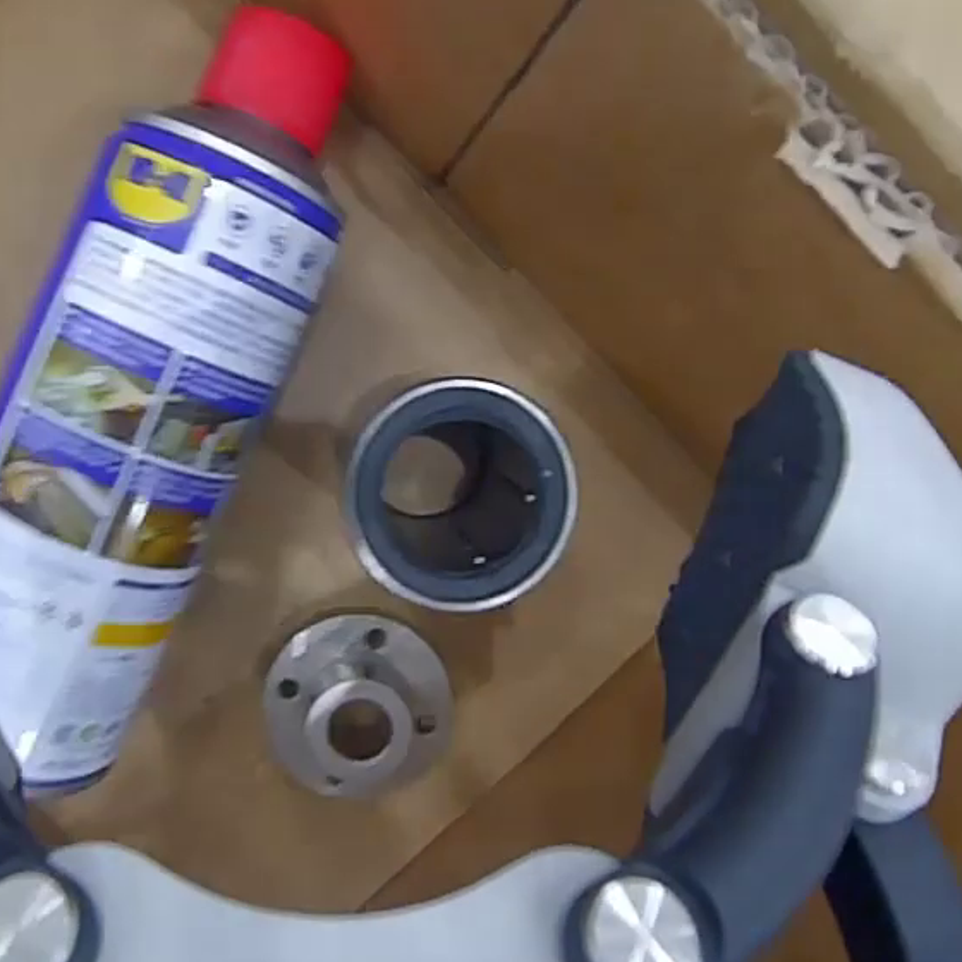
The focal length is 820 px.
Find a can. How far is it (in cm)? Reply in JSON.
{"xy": [153, 358], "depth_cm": 18.2}
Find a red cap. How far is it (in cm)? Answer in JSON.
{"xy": [275, 67], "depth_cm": 19.6}
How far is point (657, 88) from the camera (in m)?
0.117
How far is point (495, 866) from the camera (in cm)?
22.5
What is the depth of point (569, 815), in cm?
22.0
